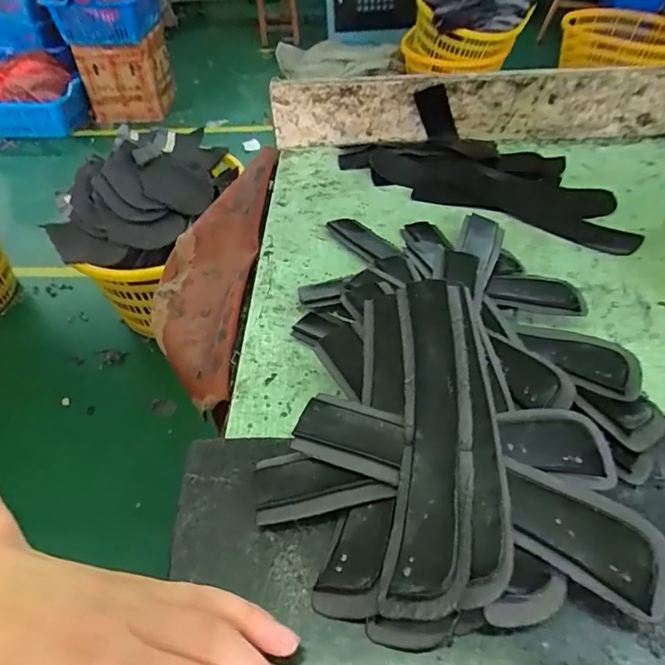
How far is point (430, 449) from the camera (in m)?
0.239
